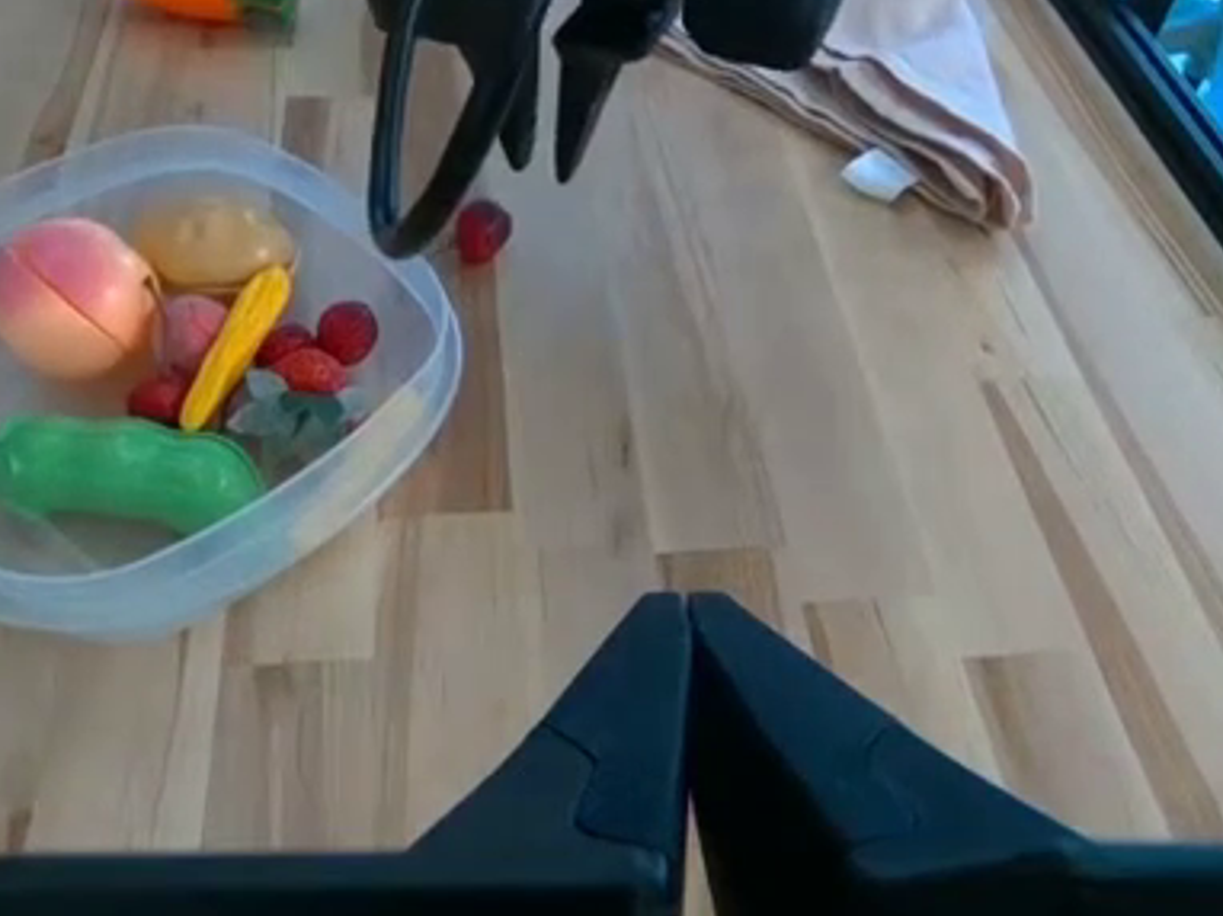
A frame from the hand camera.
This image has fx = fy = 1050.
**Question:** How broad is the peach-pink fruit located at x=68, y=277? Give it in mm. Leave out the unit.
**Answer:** 49

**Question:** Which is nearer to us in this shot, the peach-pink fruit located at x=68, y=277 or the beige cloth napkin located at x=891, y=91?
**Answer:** peach-pink fruit

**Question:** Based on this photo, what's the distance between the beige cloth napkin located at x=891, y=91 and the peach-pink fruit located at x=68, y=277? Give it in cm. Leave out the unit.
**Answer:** 34.6

